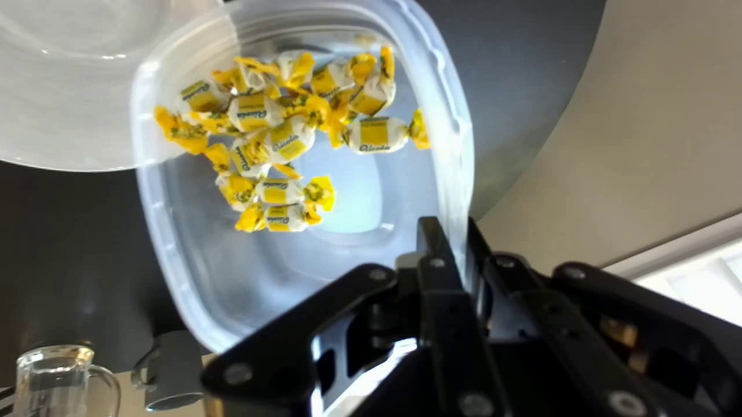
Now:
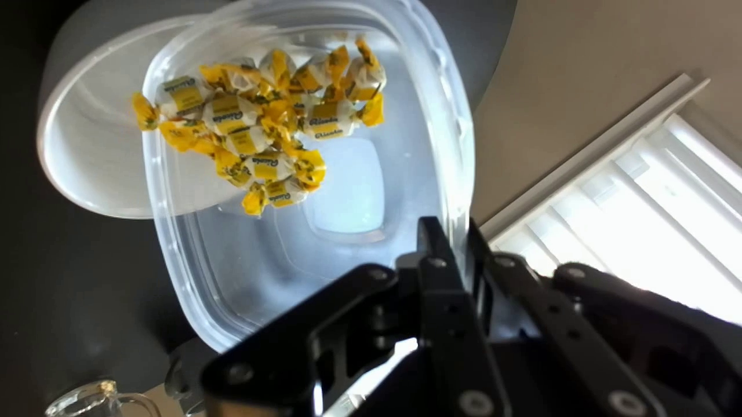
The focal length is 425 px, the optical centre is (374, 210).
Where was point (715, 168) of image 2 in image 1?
out of view
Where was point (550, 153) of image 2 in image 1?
[645, 229]
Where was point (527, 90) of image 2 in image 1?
[625, 146]
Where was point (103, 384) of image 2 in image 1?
[78, 351]
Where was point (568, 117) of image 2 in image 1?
[677, 191]
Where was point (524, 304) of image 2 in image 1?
on the gripper
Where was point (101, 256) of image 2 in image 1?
[59, 212]
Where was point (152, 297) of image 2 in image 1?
[127, 272]
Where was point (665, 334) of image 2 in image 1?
on the gripper
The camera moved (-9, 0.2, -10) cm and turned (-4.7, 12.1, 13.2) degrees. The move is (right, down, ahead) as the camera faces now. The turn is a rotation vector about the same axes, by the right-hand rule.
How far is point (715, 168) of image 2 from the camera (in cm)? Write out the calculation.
Match in image 1: out of view, so can't triangulate
Estimated depth ~ 86.9 cm
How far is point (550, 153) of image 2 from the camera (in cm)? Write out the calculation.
Match in image 1: (645, 229)
Lens distortion: small
With the camera's turn undone = (645, 229) rotated by (4.7, -12.1, -13.2) degrees = (528, 147)
Shift in x = 528 - 550 = -22 px
Pixels from centre = 528 - 374 = 154 px
Depth = (focal length * move right - pixels from centre * move ahead) / shift = (425 * (-9) - 154 * (-10)) / (-22) = (-3825 - (-1540)) / (-22) = -2285 / (-22) = 103.9 cm
